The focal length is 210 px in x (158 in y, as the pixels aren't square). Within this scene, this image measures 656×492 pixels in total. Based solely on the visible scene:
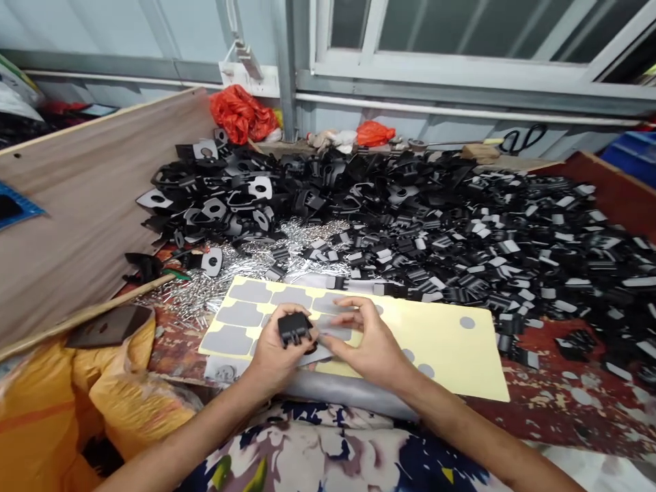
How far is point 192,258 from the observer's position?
0.470 m

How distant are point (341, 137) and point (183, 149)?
0.449m

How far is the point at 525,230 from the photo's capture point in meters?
0.484

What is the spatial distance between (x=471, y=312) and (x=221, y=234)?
55.4 cm

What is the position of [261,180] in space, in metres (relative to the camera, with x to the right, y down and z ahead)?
(-0.158, -0.203, 0.490)

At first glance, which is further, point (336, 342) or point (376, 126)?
point (376, 126)

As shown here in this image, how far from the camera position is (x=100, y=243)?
14.69 inches

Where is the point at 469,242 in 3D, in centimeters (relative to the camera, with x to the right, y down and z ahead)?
(30.4, -1.1, 47.6)

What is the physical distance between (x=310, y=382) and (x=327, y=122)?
913mm

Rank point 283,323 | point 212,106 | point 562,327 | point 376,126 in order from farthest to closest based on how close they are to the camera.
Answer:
point 376,126, point 212,106, point 562,327, point 283,323

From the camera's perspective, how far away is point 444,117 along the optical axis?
0.688m

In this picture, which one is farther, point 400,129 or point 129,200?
point 400,129

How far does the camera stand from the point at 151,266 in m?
0.433

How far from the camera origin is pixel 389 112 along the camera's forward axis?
0.688m

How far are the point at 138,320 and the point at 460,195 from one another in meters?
0.769

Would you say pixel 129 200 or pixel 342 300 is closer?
pixel 342 300

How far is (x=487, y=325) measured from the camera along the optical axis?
392 mm

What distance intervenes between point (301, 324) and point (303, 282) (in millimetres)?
183

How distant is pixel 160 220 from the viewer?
485mm

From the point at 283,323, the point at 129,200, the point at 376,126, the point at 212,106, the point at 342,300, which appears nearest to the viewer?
the point at 283,323

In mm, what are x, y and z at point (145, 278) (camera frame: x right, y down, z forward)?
(-374, 88, 423)

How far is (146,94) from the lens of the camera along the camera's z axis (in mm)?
680

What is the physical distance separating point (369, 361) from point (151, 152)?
635mm
